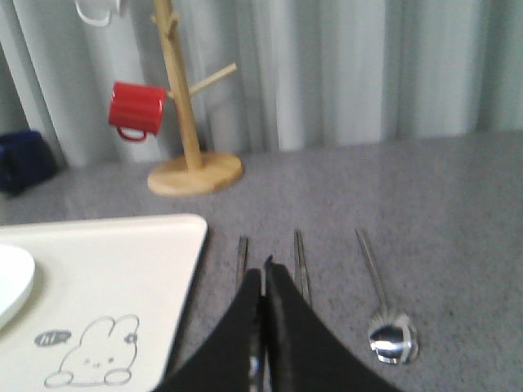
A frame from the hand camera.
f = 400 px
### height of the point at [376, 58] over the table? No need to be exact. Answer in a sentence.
It's 14 cm up.

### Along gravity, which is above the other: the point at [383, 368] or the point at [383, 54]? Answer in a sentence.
It's the point at [383, 54].

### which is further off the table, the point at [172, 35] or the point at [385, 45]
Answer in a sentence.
It's the point at [172, 35].

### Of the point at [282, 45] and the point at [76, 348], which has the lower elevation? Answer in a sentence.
It's the point at [76, 348].

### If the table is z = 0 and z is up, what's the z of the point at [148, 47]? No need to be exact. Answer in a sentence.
Its height is 19 cm.

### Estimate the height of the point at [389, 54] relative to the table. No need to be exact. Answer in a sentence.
Its height is 14 cm.

